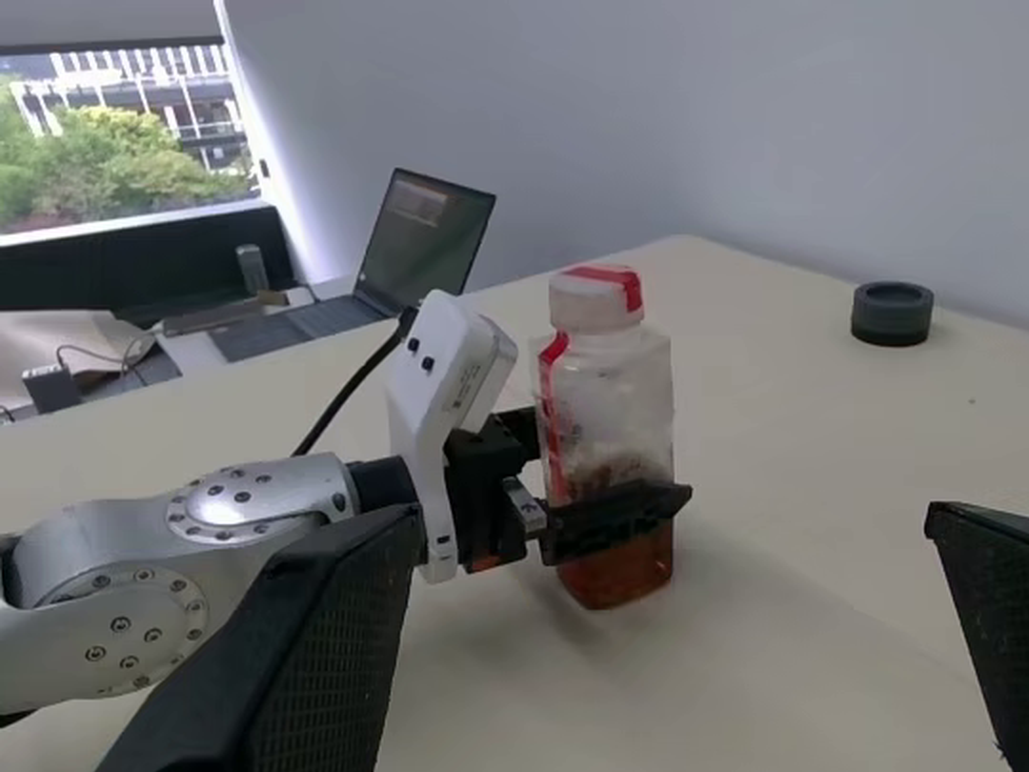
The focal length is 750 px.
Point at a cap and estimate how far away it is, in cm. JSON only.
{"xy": [595, 296], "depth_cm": 29.5}
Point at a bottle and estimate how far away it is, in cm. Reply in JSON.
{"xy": [603, 376], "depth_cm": 30.7}
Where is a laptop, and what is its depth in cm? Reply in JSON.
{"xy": [429, 227], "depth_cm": 92.1}
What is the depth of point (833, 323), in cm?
65.2
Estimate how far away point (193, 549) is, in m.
0.25
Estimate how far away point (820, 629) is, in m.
0.34
